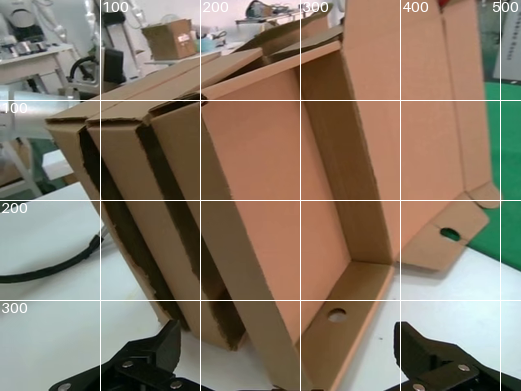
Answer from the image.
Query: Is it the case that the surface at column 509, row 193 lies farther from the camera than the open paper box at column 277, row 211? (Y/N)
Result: Y.
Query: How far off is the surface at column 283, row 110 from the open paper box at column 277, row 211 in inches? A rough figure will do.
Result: 4 in.
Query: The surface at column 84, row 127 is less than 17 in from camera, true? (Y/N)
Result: Y.
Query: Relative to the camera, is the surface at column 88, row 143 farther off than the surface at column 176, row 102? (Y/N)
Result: Y.
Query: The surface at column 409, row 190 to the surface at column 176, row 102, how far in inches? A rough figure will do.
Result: 12 in.
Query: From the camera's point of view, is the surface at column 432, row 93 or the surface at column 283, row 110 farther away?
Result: The surface at column 432, row 93.
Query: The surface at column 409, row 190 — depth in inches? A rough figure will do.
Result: 15 in.
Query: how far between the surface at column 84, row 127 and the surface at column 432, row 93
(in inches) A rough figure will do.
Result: 14 in.
